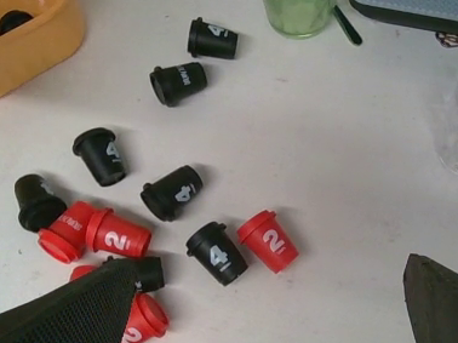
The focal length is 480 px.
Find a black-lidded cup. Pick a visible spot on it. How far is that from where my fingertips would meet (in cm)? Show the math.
Where the fingertips would meet: pixel (251, 271), depth ≈ 14.9 cm
Black-lidded cup: pixel (211, 246), depth ≈ 34.7 cm
Forward = object depth - fingertip depth = 34.7 - 14.9 = 19.8 cm
Right of the fingertips ≈ -3.7 cm
Down from the fingertips ≈ 0.6 cm
Straight-line distance = √(forward² + right² + down²) = √(19.8² + (-3.7)² + 0.6²) = 20.2 cm
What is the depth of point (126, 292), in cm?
14.5
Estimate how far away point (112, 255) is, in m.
0.355
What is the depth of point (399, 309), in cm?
35.8
